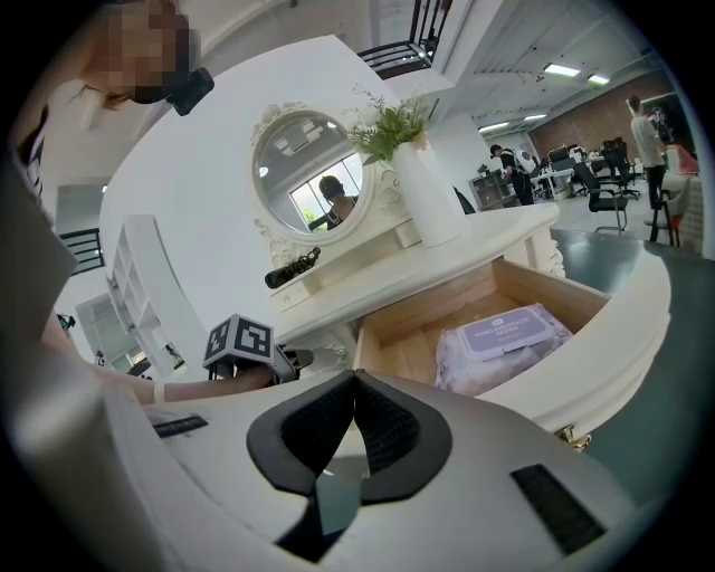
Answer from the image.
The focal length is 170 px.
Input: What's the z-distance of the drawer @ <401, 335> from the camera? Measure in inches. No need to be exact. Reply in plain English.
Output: The estimated depth of the drawer @ <401, 335> from the camera is 14in.
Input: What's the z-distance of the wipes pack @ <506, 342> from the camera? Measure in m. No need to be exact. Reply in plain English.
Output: The z-distance from the camera to the wipes pack @ <506, 342> is 0.13m.
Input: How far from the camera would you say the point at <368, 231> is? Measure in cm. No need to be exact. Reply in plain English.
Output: In this image, the depth of the point at <368, 231> is roughly 63cm.
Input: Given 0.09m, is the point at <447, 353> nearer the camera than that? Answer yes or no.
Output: No.
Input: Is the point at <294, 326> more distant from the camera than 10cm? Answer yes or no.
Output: Yes.
